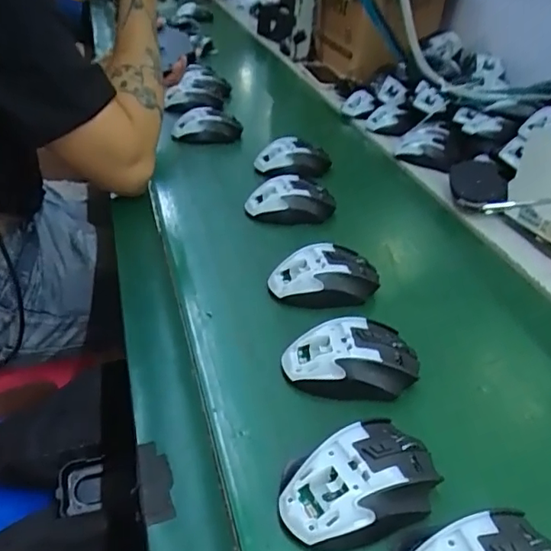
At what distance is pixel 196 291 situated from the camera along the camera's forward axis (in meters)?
0.55

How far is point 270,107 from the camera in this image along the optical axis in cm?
118.6

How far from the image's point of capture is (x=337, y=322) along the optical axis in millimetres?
475

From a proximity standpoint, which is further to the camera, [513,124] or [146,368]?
[513,124]

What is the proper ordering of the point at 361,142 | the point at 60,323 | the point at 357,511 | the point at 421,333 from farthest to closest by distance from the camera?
1. the point at 361,142
2. the point at 421,333
3. the point at 60,323
4. the point at 357,511

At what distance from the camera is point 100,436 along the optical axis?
56.0 cm

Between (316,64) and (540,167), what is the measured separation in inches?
32.67

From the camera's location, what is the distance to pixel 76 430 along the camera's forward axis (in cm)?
56.9

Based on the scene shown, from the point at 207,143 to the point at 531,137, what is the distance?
50.0 cm

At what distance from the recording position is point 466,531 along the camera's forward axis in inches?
12.68

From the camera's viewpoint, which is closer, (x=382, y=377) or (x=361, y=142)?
(x=382, y=377)

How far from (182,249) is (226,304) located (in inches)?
5.19

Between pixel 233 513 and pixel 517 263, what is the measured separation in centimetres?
46.1

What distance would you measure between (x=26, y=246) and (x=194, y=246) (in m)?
0.30

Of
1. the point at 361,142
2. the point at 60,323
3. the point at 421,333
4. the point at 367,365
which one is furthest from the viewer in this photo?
the point at 361,142

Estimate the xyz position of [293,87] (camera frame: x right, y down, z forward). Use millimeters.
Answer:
(40, -417, 1193)

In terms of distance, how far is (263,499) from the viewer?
14.53 inches

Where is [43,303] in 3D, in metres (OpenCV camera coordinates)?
(-0.336, 0.040, 0.780)

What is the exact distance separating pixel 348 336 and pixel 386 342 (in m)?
0.04

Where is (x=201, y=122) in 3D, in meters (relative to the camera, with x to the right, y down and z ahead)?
(-0.124, -0.257, 0.906)

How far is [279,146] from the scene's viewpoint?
31.99 inches

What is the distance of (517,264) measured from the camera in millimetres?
649

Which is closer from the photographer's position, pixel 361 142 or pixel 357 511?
pixel 357 511
